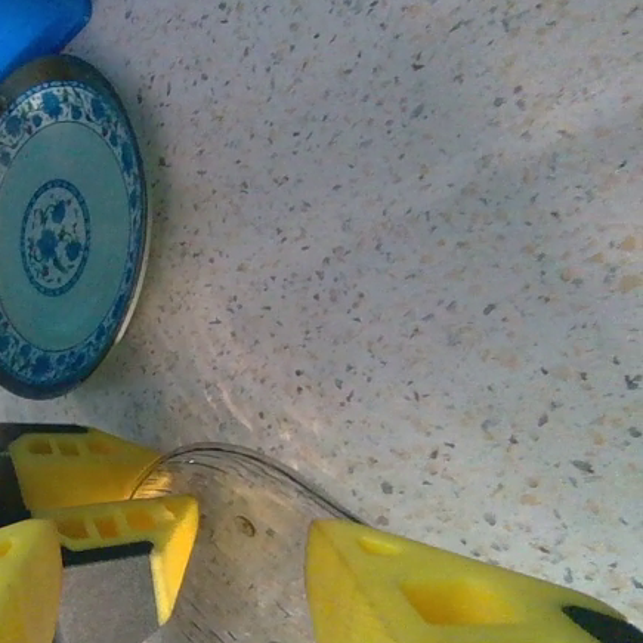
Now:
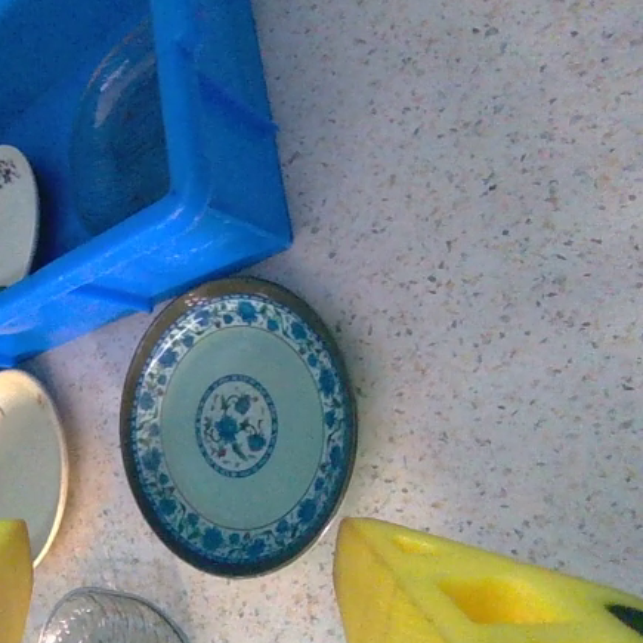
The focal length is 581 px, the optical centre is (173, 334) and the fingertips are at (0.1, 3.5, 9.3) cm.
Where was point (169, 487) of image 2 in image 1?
[3, 323]
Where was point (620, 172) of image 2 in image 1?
out of view
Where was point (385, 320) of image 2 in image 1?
[181, 71]
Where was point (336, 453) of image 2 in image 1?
[139, 234]
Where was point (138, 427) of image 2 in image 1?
out of view
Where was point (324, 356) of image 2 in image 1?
[123, 130]
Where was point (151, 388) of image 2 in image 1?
out of view
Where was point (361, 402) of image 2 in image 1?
[165, 173]
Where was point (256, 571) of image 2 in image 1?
[76, 382]
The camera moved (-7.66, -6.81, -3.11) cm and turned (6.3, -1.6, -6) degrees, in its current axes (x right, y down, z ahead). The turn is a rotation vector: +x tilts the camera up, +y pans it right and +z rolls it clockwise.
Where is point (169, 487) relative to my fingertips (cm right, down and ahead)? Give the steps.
Match in image 1: (3, 323)
Lens distortion: small
Corrected for the turn = (3, 323) rotated by (-6.3, 1.6, 6) degrees = (19, 370)
Disparity in x = 19 - 169 = -150 px
Pixels from centre = 19 - 173 = -154 px
Depth = (focal length * move right - pixels from centre * move ahead) / disparity = (581 * (-7.66) - (-154) * (-3.11)) / (-150) = (-4450.46 - 478.94) / (-150) = -4929.4 / (-150) = 32.9 cm
Right of the camera = (x - centre x) * depth / focal length = (169 - 173) * 32.9 / 581 = -0.2 cm
Down from the camera = (y - centre y) * depth / focal length = (487 - 334) * 32.9 / 581 = 8.7 cm
Offset = (right, down, depth) - fingertips = (-0.2, 8.7, 32.9) - (0.1, 3.5, 9.3) = (-0.3, 5.2, 23.6) cm
Is that point where the fingertips would close? no
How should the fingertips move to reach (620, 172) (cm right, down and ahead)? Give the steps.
Match in image 1: out of view, so can't triangulate
Estimated depth ~ 20.6 cm
Right of the camera ~ 16.1 cm
Down from the camera ~ -5.8 cm
Offset = (right, down, depth) - fingertips = (16.1, -5.8, 20.6) - (0.1, 3.5, 9.3) = (16.0, -9.3, 11.3) cm
Is that point where the fingertips would close? no
